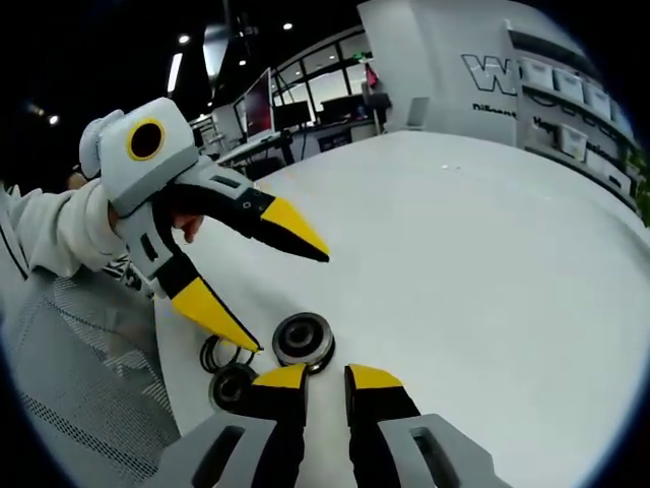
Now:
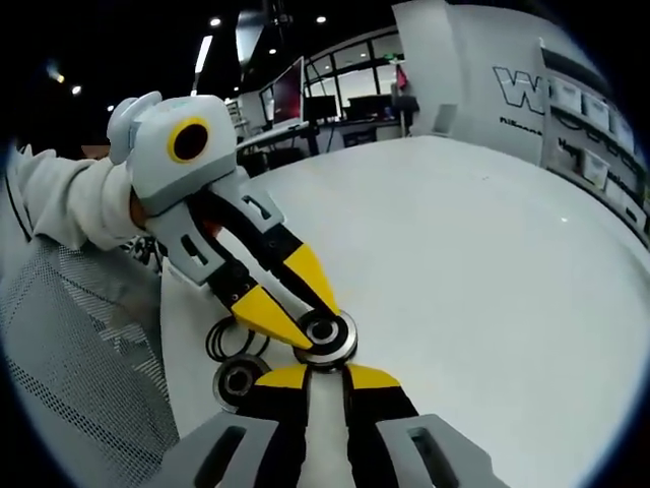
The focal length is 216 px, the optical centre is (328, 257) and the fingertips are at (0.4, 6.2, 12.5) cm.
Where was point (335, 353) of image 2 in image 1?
[312, 354]
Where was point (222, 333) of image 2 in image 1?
[214, 347]
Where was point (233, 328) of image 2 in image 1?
[221, 342]
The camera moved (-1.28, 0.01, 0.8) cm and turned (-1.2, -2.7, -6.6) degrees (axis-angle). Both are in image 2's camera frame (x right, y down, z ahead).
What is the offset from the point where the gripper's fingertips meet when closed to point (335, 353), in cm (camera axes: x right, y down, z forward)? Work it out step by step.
In image 1: (312, 354)
Lens distortion: too large to triangulate
Estimated depth ~ 11.7 cm
Right of the camera ~ 0.4 cm
Down from the camera ~ 5.6 cm
From the fingertips = (right, down, depth) - fingertips = (0.4, 5.6, 11.7) - (0.4, 6.2, 12.5) = (0.0, -0.6, -0.8) cm
Between the fingers? yes
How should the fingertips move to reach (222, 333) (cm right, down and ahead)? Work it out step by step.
In image 1: (214, 347)
Lens distortion: too large to triangulate
Estimated depth ~ 15.6 cm
Right of the camera ~ -8.8 cm
Down from the camera ~ 6.4 cm
From the fingertips = (right, down, depth) - fingertips = (-8.8, 6.4, 15.6) - (0.4, 6.2, 12.5) = (-9.2, 0.2, 3.1) cm
Between the fingers? no
